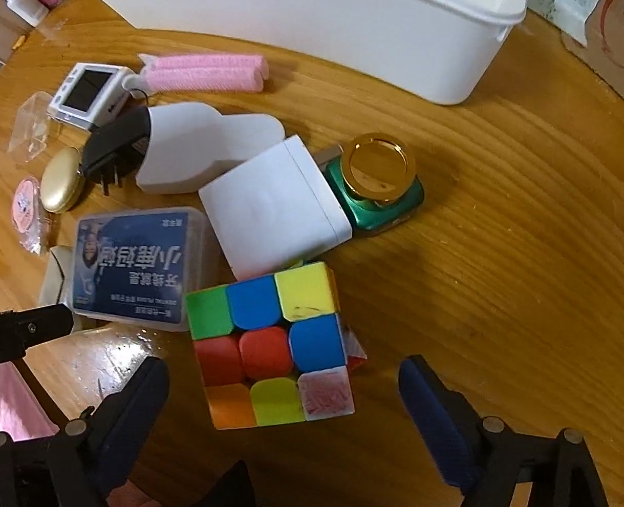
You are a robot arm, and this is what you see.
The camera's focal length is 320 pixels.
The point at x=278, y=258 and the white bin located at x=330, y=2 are 12.5 cm apart.
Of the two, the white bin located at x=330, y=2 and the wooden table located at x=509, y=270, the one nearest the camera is the white bin.
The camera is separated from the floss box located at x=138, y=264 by 13.8 cm.
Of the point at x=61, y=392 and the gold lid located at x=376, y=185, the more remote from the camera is the point at x=61, y=392.
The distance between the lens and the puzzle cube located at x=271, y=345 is 10.4 cm.
